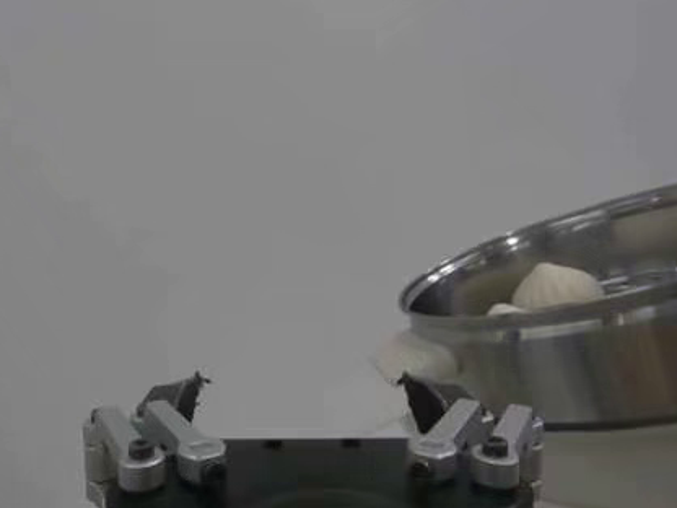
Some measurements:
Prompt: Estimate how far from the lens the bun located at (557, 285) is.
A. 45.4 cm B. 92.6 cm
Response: A.

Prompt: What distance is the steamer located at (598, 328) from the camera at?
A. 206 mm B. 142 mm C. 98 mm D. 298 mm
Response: D.

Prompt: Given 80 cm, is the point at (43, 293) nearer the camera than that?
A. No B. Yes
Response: B.

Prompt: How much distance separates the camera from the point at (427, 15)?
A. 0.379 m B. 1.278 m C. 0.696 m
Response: C.

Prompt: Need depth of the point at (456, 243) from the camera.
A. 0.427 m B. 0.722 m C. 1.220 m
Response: B.

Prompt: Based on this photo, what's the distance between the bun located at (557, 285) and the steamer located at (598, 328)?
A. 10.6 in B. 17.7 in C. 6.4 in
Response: C.

